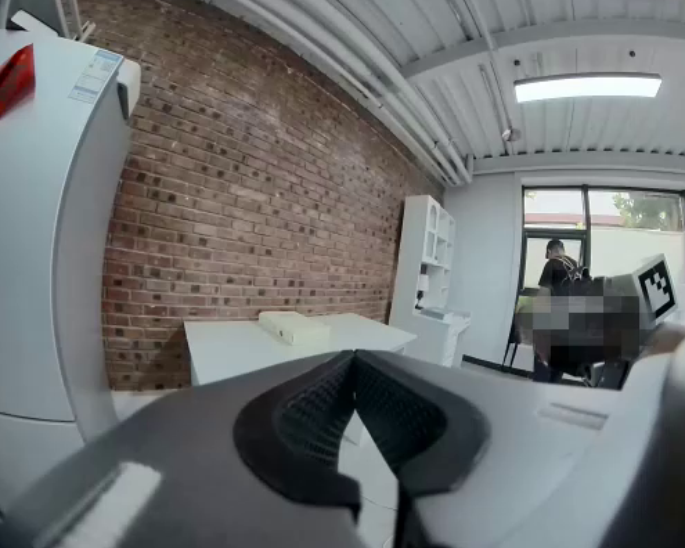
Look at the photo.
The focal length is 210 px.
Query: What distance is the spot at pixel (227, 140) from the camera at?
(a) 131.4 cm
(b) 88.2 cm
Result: (b) 88.2 cm
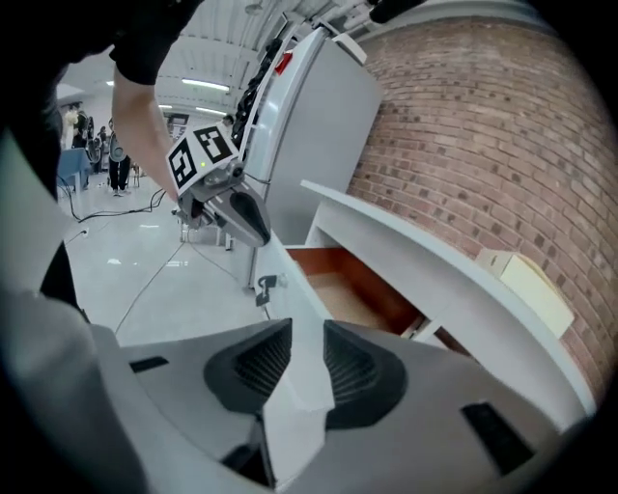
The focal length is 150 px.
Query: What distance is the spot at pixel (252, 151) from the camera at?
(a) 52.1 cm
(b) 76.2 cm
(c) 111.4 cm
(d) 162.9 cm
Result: (b) 76.2 cm
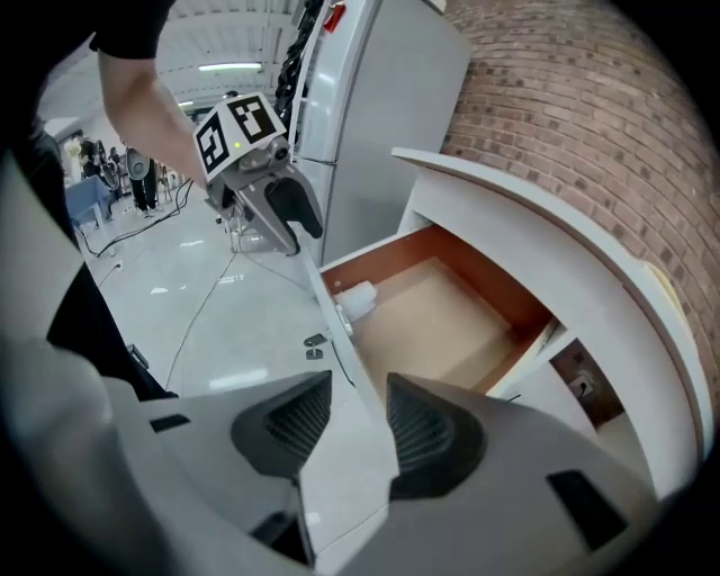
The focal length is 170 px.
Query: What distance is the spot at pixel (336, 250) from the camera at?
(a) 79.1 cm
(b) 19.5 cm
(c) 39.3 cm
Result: (a) 79.1 cm
